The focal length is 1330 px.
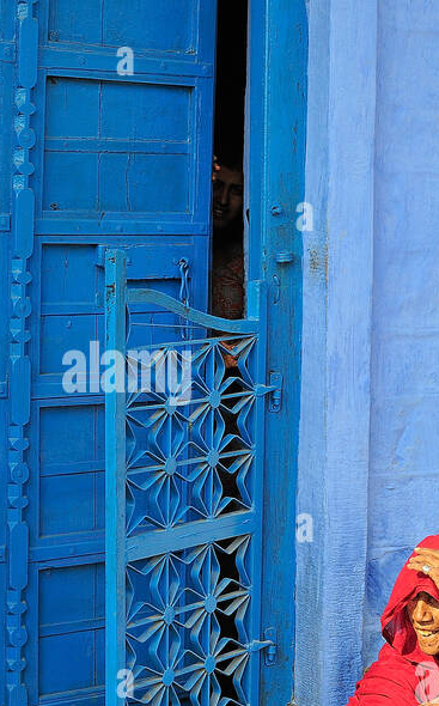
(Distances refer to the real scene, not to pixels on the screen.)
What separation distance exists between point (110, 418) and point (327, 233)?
3.53ft

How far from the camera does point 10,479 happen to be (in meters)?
4.20

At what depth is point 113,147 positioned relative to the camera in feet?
14.3

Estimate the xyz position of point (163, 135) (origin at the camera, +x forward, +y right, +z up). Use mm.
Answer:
(4472, -189, 719)

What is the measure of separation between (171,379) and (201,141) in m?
0.91

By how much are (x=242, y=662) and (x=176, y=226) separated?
4.82 feet

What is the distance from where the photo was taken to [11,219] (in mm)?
4148

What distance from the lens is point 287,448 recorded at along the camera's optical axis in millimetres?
4492

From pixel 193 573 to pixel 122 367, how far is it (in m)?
0.89

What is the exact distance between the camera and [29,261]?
4176mm

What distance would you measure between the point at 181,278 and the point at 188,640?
47.4 inches

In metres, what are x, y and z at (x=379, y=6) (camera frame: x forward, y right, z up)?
(4.47, 0.52, 1.13)

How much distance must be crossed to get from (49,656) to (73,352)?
1006 mm

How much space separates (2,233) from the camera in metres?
4.15

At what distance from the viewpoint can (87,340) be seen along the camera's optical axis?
4357 millimetres

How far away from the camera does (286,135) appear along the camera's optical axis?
443 centimetres

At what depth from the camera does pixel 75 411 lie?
4349 mm

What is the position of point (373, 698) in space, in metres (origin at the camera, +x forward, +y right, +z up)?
(3.50, 0.41, -0.91)
